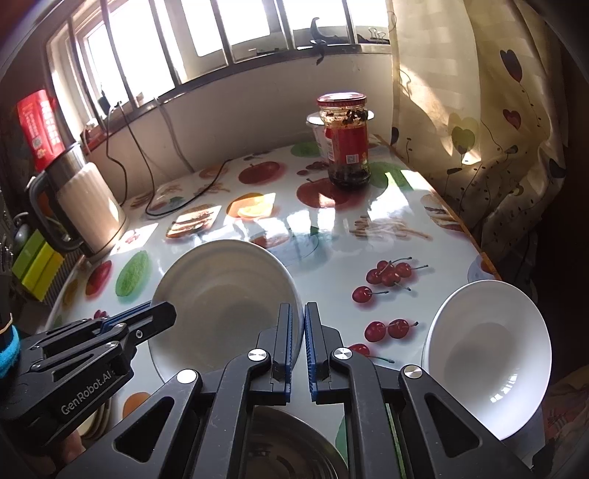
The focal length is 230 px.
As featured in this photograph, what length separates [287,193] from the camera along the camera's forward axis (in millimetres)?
342

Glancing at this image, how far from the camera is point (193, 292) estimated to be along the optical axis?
0.156 meters

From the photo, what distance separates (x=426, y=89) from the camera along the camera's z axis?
285 mm

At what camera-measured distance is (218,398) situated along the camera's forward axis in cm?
5.5

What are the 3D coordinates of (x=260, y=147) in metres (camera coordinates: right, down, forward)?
(-0.082, -0.249, 0.504)

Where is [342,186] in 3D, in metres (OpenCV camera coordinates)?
(0.070, -0.092, 0.315)

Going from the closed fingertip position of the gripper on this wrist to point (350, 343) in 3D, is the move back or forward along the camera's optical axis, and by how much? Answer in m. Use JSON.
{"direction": "forward", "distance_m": 0.044}

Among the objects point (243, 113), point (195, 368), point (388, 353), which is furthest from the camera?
point (243, 113)

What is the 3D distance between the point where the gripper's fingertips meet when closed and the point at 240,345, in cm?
5.1

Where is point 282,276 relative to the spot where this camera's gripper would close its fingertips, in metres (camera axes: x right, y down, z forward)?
(-0.008, -0.021, 0.007)

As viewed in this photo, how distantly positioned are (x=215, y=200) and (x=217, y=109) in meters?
0.249

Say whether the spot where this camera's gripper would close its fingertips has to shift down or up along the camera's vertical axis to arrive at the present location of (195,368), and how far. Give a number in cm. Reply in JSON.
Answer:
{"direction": "down", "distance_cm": 4.7}

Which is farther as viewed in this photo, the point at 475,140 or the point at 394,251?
the point at 475,140

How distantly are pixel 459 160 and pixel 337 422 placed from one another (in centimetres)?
44.2

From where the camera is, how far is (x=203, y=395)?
0.197ft

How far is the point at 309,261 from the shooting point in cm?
24.2

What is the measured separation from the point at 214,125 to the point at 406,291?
0.523m

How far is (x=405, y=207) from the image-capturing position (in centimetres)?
26.6

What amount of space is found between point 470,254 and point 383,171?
0.658 ft

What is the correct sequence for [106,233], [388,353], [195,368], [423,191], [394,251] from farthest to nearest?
[106,233], [423,191], [394,251], [388,353], [195,368]

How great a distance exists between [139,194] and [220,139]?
11.16 inches

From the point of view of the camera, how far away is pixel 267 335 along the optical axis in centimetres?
9.5

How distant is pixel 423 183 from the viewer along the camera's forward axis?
29.7 cm

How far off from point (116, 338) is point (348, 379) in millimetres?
112

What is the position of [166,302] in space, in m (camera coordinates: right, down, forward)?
(-0.090, 0.037, 0.138)

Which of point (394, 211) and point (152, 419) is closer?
point (152, 419)
